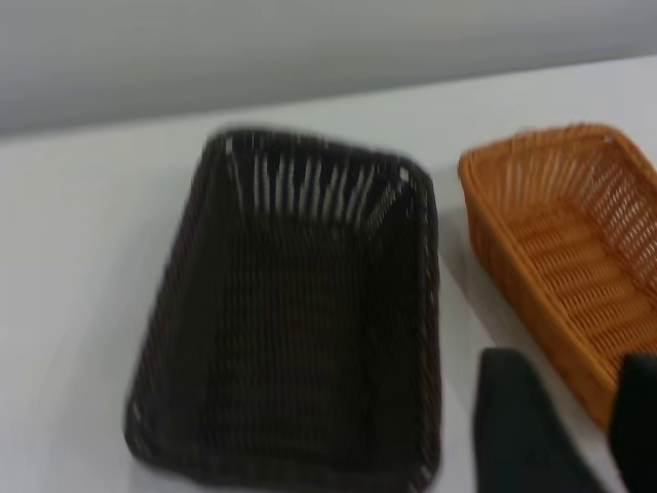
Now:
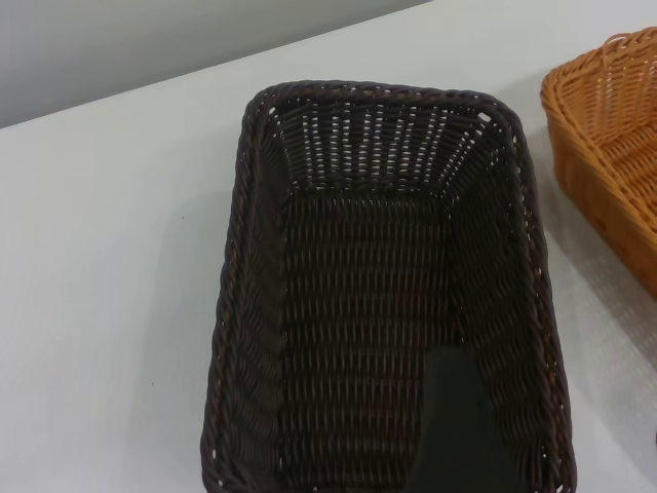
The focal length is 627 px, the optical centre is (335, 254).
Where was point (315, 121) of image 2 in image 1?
[265, 161]
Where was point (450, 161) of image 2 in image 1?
[377, 211]
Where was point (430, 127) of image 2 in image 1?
[360, 179]
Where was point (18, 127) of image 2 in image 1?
[9, 140]
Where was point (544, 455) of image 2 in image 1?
[417, 440]
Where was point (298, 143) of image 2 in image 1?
[249, 179]
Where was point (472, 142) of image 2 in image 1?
[396, 196]
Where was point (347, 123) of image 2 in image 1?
[292, 167]
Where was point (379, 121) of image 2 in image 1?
[318, 168]
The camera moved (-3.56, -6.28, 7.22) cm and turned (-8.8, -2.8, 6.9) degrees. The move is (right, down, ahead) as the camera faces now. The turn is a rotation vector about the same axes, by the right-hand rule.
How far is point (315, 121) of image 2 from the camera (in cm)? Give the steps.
In image 1: (265, 161)
Lens distortion: small
Without the rotation = (265, 161) rotated by (8.8, 2.8, -6.9) degrees = (277, 68)
Disparity in y = 68 - 121 = -53 px
Pixels from centre = 68 - 254 = -186 px
Depth = (focal length · move down - pixels from centre · move ahead) / disparity = (627 · (-6.28) - (-186) · 7.22) / (-53) = (-3937.56 - (-1342.92)) / (-53) = -2594.64 / (-53) = 49.0 cm
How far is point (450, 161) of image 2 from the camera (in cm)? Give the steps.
In image 1: (377, 211)
Lens distortion: small
Without the rotation = (377, 211) rotated by (8.8, 2.8, -6.9) degrees = (398, 105)
Disparity in y = 105 - 161 = -56 px
Pixels from centre = 105 - 254 = -149 px
Depth = (focal length · move down - pixels from centre · move ahead) / disparity = (627 · (-6.28) - (-149) · 7.22) / (-56) = (-3937.56 - (-1075.78)) / (-56) = -2861.78 / (-56) = 51.1 cm
